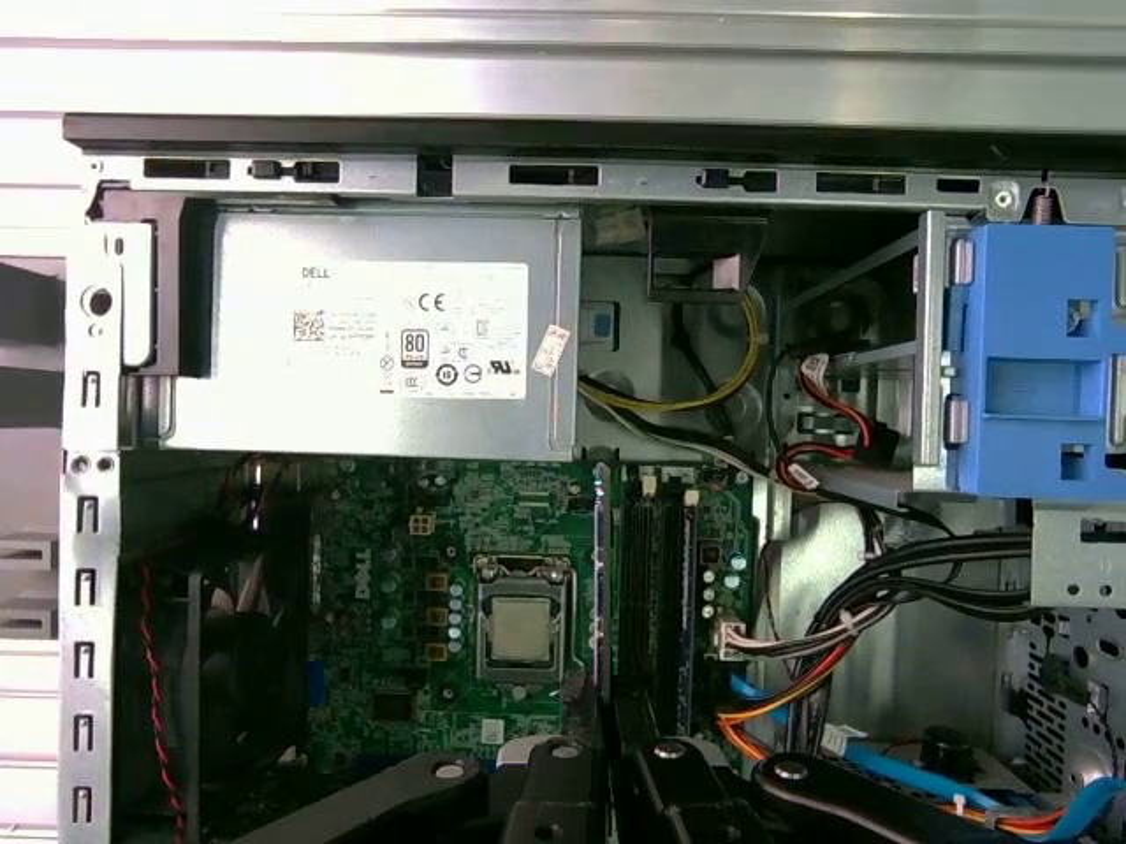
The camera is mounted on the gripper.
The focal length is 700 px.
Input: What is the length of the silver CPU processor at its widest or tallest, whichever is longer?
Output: around 114 mm
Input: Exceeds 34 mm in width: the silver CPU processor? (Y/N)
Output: Y
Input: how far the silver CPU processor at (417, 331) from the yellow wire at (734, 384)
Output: Looks like 162 mm.
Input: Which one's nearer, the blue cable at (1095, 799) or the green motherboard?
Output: The blue cable, it seems.
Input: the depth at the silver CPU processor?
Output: It's 219 mm away.
